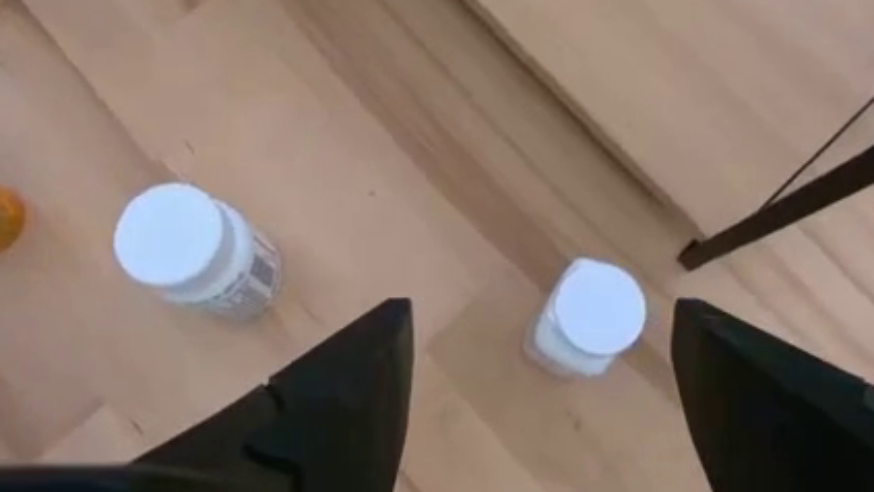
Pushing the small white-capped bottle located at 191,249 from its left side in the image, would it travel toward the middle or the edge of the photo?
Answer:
the middle
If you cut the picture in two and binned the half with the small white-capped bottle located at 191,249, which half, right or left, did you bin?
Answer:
left
